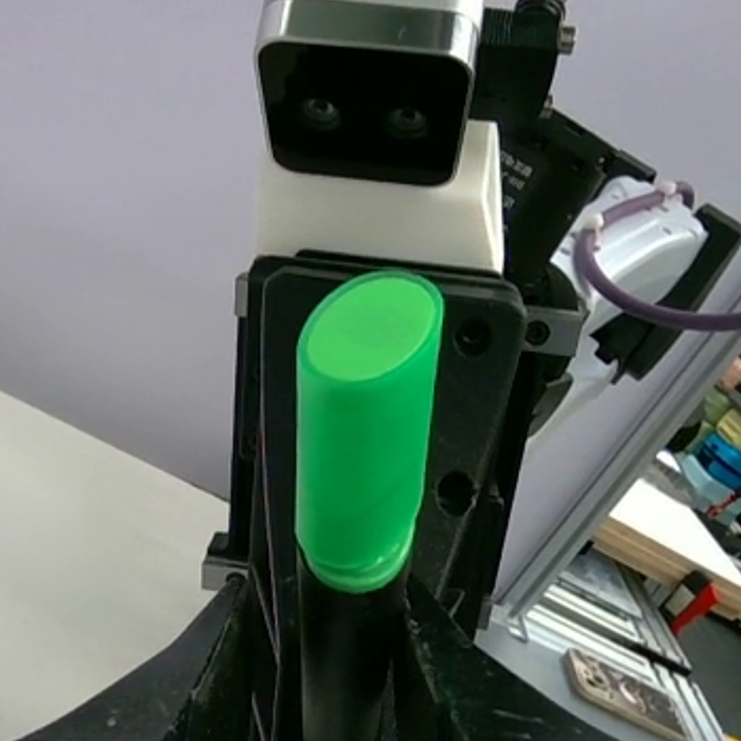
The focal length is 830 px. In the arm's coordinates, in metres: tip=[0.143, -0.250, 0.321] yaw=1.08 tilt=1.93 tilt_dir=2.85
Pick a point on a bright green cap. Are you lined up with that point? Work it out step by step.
Bright green cap: pixel (369, 339)
Where the gripper would land if it went straight down: (267, 677)
Error right in the picture ~ -0.019 m, ignoring height (the point only appears right of the landing spot because of the viewpoint)
Error up in the picture ~ -0.026 m, ignoring height (the point only appears above the landing spot because of the viewpoint)
Picture right, in the arm's axes = (cos(yaw), sin(yaw)) = (cos(1.08), sin(1.08)) = (0.471, 0.882)
Picture up, in the arm's axes = (-sin(yaw), cos(yaw)) = (-0.882, 0.471)
Move = error right * picture right + error up * picture up = -0.019 * (0.471, 0.882) + (-0.026) * (-0.882, 0.471) = (0.014, -0.029) m
New position = tip + move = (0.143, -0.250) + (0.014, -0.029) = (0.157, -0.279) m
Length of the move = sqrt(0.014**2 + (-0.029)**2) = 0.032 m
Lined up (within 0.02 m)? 0.032 >= 0.02, so no
